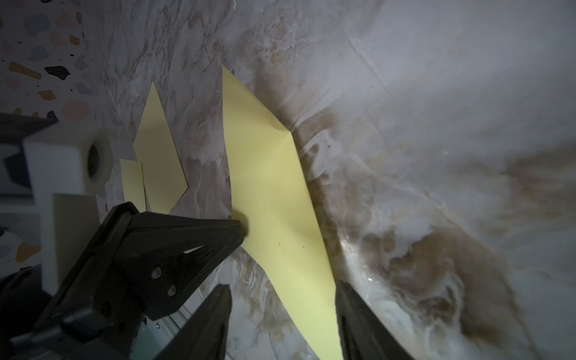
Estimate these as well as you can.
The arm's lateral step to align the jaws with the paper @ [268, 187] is 0.5 in to the left.
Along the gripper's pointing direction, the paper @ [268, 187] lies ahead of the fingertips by 2.5 in.
